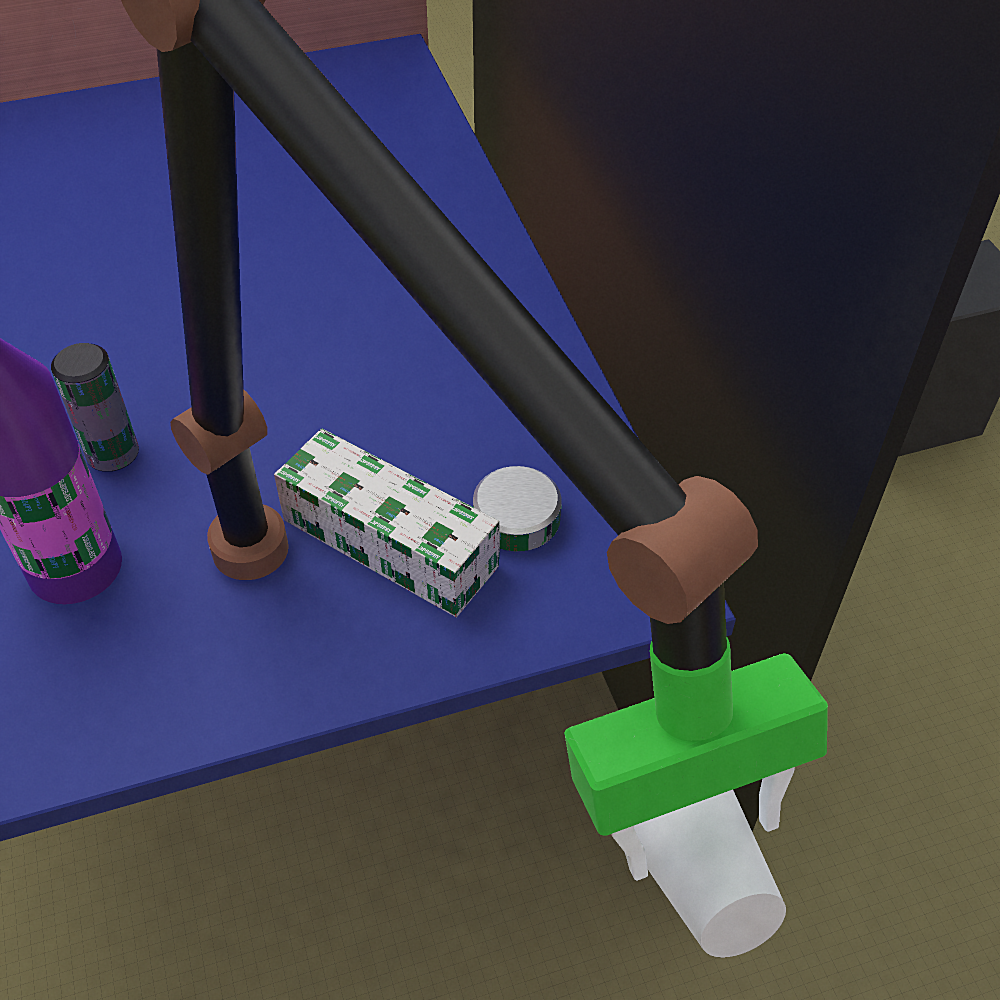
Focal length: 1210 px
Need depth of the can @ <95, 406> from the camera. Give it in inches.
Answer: 45.0 in
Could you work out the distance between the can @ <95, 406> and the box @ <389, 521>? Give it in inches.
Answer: 12.2 in
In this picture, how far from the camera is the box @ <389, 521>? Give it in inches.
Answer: 42.9 in
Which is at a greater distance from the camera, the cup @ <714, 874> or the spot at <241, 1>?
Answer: The cup @ <714, 874>
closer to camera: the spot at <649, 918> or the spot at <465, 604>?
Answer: The spot at <465, 604>
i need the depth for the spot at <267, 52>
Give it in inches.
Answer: 24.7 in
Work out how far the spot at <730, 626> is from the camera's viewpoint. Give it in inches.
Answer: 44.0 in
